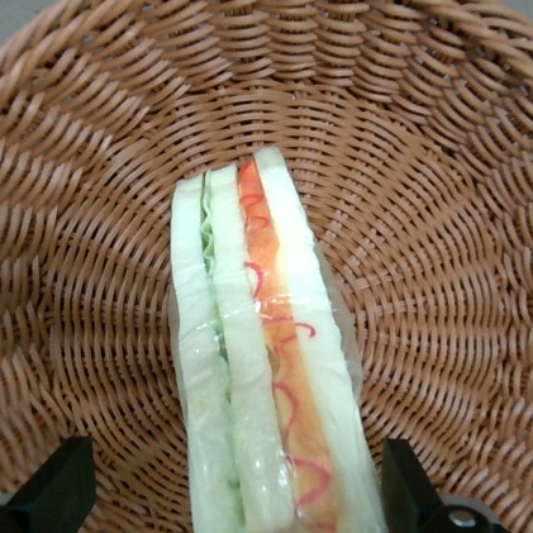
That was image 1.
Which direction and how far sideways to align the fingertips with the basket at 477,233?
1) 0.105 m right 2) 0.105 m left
1
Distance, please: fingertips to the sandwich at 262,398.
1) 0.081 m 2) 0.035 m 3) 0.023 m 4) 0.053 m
2
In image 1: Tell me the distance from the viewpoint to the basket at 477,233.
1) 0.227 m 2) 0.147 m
1
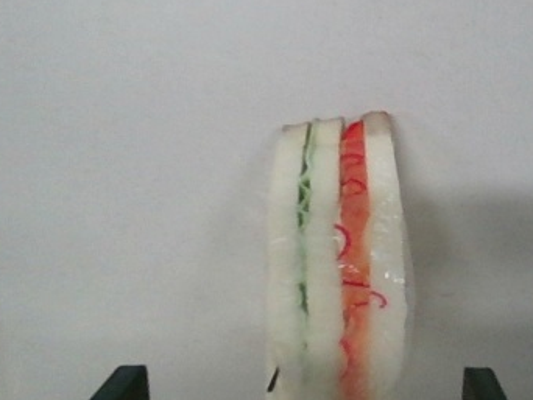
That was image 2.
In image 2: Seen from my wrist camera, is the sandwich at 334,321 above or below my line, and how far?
0.003 m up
